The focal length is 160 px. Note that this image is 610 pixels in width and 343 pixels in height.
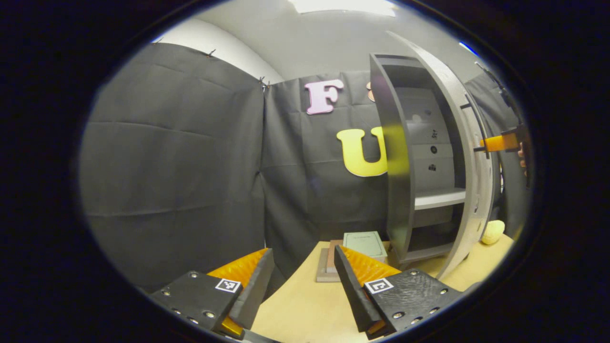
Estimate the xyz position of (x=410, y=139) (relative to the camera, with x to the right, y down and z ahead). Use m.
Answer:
(0.309, -0.114, 0.358)

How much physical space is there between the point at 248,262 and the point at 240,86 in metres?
1.247

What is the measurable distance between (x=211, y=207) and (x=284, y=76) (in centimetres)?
261.9

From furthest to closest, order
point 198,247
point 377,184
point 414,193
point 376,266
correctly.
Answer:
point 377,184 > point 198,247 > point 414,193 > point 376,266

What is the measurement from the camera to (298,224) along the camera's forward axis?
994 millimetres

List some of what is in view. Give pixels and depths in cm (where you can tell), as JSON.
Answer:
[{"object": "yellow ball", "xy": [493, 232]}, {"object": "green book", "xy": [365, 244], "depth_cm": 59.3}, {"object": "wooden table", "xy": [305, 305]}]

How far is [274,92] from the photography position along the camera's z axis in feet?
3.703

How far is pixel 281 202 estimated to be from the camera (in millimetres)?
1010

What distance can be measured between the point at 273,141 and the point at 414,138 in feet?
2.952

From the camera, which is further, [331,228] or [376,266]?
[331,228]

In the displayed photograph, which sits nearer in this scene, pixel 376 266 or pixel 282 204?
pixel 376 266

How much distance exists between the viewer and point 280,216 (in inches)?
39.45

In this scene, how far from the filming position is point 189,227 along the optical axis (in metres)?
0.534

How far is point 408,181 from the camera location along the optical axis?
0.383 metres

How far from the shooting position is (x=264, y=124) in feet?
3.603

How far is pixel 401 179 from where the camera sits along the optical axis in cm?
45.5

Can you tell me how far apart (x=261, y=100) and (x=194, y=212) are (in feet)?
3.509

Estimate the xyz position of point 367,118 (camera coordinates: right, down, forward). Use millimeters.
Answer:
(423, -420, 896)
